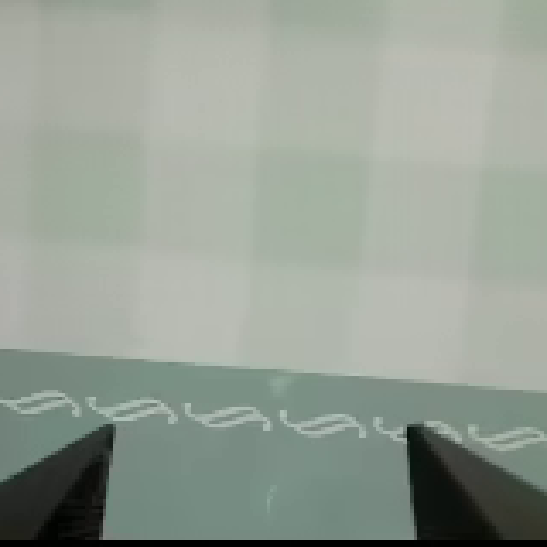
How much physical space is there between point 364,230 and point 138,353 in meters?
0.095

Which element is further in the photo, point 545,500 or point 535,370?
point 535,370

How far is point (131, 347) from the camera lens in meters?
0.290

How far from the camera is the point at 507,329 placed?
29.5 cm

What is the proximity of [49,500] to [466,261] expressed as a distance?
188 mm

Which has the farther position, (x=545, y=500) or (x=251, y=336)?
(x=251, y=336)

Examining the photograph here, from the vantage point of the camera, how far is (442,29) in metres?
0.274

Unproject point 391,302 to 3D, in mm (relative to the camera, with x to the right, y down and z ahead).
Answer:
(44, 11, 291)

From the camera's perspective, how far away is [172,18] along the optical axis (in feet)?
0.884

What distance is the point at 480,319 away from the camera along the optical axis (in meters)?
0.294

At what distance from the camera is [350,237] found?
28.6cm

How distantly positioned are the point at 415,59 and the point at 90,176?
4.76 inches

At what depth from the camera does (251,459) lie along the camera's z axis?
29.9 centimetres

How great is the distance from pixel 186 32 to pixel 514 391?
179mm

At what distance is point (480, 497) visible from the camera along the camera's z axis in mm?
152

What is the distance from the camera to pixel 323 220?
0.284 m

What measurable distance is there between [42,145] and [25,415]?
0.332 ft

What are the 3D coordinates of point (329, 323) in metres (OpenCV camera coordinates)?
(0.021, 0.018, 0.291)

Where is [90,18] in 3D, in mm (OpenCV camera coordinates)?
(-62, -87, 268)

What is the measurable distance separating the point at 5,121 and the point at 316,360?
0.141 meters

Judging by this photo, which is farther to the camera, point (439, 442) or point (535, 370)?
point (535, 370)
